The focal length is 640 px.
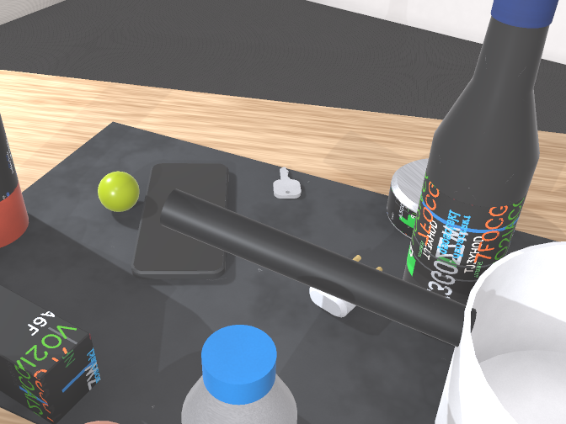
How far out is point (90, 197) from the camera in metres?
0.543

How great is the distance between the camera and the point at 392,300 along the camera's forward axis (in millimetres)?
325

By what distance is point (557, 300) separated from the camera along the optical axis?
15.62 inches

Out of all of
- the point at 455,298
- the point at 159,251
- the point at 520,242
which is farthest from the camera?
the point at 520,242

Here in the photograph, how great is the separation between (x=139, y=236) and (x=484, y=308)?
262 millimetres

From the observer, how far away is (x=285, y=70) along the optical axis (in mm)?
2737

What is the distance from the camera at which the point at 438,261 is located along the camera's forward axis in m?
0.396

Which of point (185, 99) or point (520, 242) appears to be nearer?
point (520, 242)

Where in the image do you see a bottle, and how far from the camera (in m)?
(482, 157), 0.346 m

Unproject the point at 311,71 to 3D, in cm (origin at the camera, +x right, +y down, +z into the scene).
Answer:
(12.1, -60.8, 274.0)

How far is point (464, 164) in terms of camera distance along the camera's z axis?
0.351 meters

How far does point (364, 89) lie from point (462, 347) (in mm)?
2389

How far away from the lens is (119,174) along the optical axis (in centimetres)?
51.3

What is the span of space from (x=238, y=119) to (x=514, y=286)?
1.192 ft

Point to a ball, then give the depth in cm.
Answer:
(118, 191), 50.6 cm

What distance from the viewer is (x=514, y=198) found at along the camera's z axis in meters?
0.362

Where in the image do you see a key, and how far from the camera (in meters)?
(286,186), 0.560 meters

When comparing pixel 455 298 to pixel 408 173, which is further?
pixel 408 173

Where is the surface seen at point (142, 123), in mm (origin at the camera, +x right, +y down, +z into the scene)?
(-143, -91, 647)

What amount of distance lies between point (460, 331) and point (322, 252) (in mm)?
80
